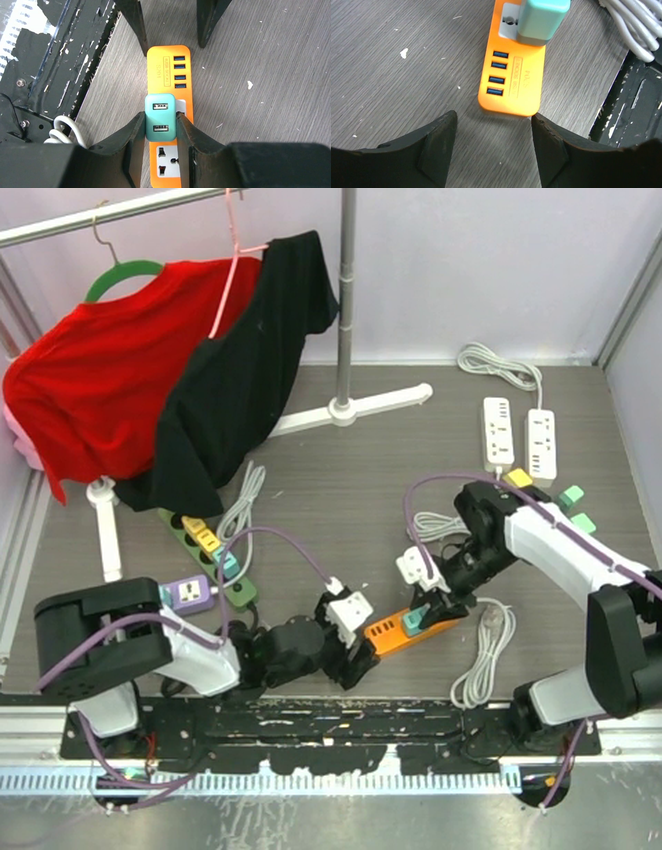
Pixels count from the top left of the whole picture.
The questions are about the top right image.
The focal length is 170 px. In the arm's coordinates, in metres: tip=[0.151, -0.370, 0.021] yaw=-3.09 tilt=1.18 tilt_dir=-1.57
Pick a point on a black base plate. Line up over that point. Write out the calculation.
Black base plate: at (631, 98)
Where the gripper would land: (493, 115)
Gap right in the image ≈ 0.146 m
Gap up in the image ≈ 0.021 m
Image right, in the arm's axes = (cos(yaw), sin(yaw)) = (cos(-3.09), sin(-3.09)) = (-0.999, -0.052)
Image up, in the arm's axes = (-sin(yaw), cos(yaw)) = (0.052, -0.999)
Move = gap right · image right + gap up · image up = 0.146 · (-0.999, -0.052) + 0.021 · (0.052, -0.999) = (-0.145, -0.029) m
Target = tip + move = (0.151, -0.370) + (-0.145, -0.029) = (0.006, -0.399) m
Distance to move = √((-0.145)² + (-0.029)²) = 0.148 m
Lined up to begin with (within 0.02 m)? 0.148 ≥ 0.02, so no
